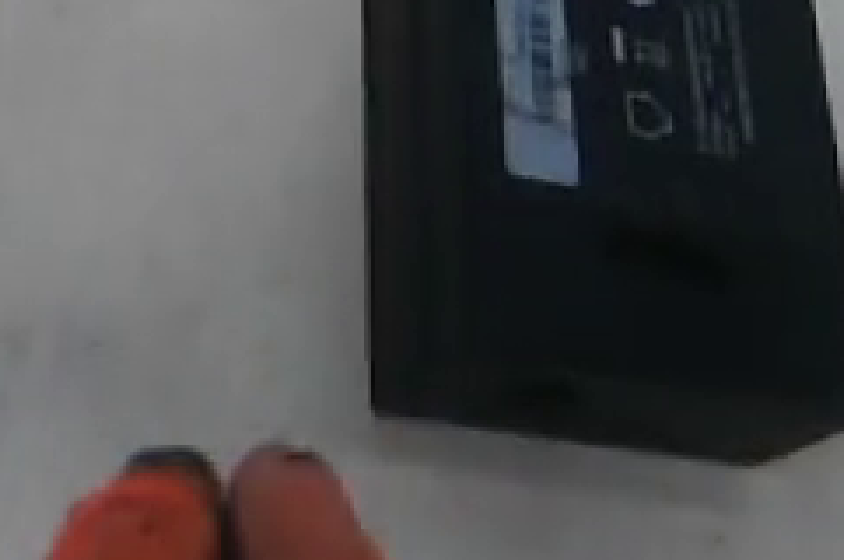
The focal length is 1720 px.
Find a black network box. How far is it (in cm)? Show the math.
Position in the image: (607, 183)
Endpoints: (369, 98), (824, 90)
Size in the image = √((824 - 369)² + (98 - 90)²) = 455 px
Real size ≈ 5.5 cm
Distance from the camera = focal length × real size / size in the image = 1720 × 5.5 / 455 = 20.8 cm
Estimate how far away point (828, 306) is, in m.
0.196
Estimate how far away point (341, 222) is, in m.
0.207
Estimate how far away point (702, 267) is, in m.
0.194
